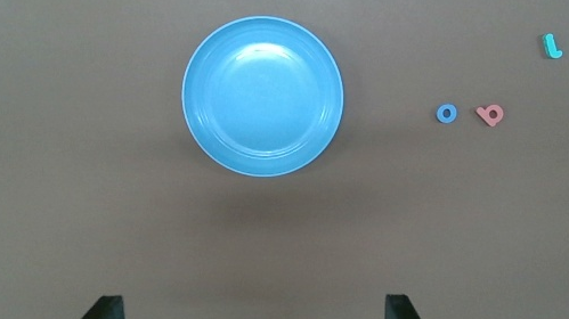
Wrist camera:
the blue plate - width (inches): 7.8
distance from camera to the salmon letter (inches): 22.2
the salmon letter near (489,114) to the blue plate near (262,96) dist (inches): 11.5
